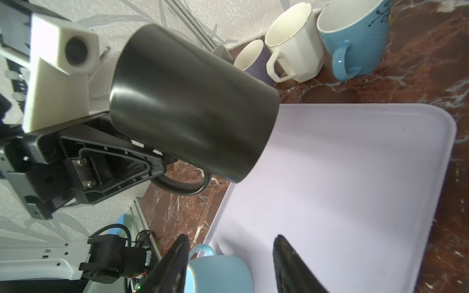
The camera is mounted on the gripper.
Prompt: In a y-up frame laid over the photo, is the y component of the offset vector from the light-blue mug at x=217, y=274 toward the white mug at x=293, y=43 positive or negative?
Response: positive

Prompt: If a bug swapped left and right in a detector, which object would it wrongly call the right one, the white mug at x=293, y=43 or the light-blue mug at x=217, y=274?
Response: the light-blue mug

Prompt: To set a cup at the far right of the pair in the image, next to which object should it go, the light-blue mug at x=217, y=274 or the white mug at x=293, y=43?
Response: the white mug

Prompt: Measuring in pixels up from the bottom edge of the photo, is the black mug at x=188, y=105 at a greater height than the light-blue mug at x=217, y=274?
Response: yes

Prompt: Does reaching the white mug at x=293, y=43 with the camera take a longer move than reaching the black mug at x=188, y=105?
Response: yes

